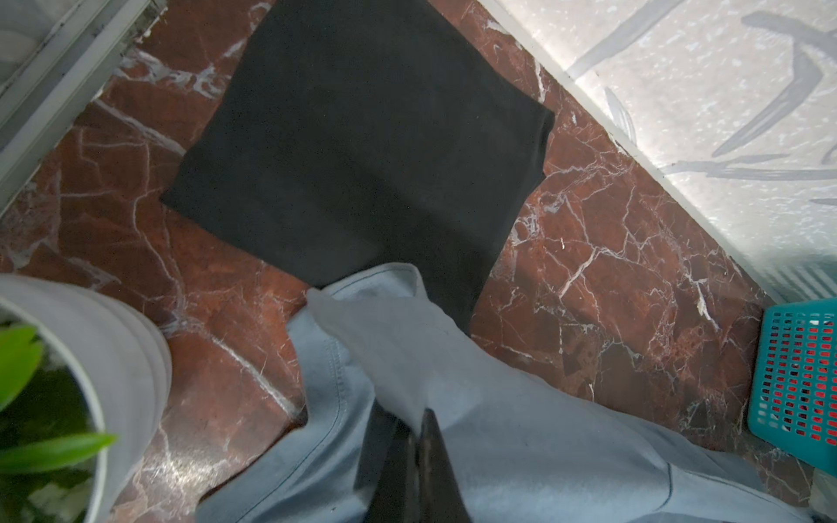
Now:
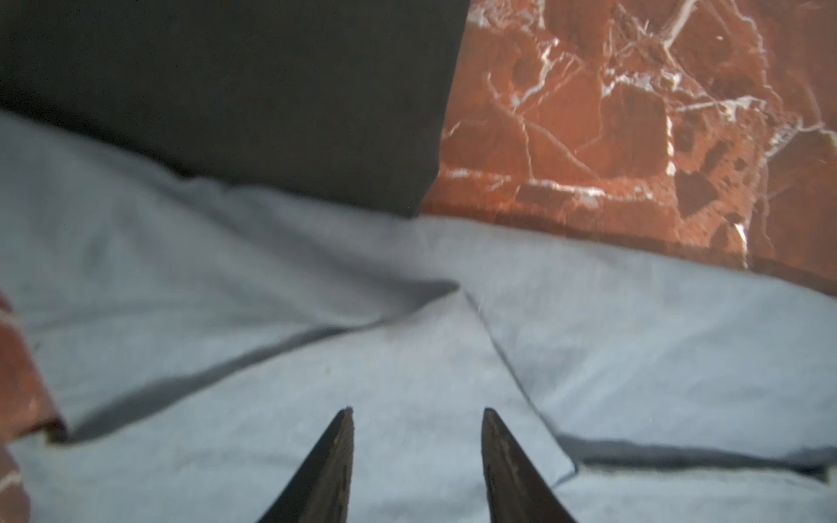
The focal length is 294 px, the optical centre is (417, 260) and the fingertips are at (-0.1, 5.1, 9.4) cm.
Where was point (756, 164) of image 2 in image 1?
[596, 355]
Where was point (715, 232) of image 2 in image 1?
[580, 386]
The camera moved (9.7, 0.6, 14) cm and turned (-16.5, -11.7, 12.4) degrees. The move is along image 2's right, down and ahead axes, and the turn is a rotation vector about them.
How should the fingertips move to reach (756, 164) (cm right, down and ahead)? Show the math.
Same point in image 1: (596, 355)
Lens distortion: small
Corrected for the turn = (596, 355) rotated by (16.5, 11.7, -12.4) degrees = (693, 224)
Shift in x = 693 - 756 = -63 px
Pixels from centre = 693 - 417 = 276 px
Depth = (focal length * move right - pixels from centre * move ahead) / shift = (294 * 9.7 - 276 * 14) / (-63) = (2851.8 - 3864) / (-63) = -1012.2 / (-63) = 16.1 cm
Right of the camera ~ 18.7 cm
Down from the camera ~ -4.9 cm
Offset = (right, down, depth) - fingertips = (18.7, -4.9, 16.1) - (-0.1, 5.1, 9.4) = (18.8, -10.0, 6.7) cm
Is that point where the fingertips would close? no
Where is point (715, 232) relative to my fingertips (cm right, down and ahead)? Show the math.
Same point in image 1: (580, 386)
Lens distortion: small
Corrected for the turn = (580, 386) rotated by (16.5, 11.7, -12.4) degrees = (672, 260)
Shift in x = 672 - 715 = -43 px
Pixels from centre = 672 - 417 = 255 px
Depth = (focal length * move right - pixels from centre * move ahead) / shift = (294 * 9.7 - 255 * 14) / (-43) = (2851.8 - 3570) / (-43) = -718.2 / (-43) = 16.7 cm
Right of the camera = (x - centre x) * depth / focal length = (715 - 417) * 16.7 / 294 = 16.9 cm
Down from the camera = (y - centre y) * depth / focal length = (232 - 260) * 16.7 / 294 = -1.6 cm
Offset = (right, down, depth) - fingertips = (16.9, -1.6, 16.7) - (-0.1, 5.1, 9.4) = (17.0, -6.7, 7.3) cm
Is that point where the fingertips would close? no
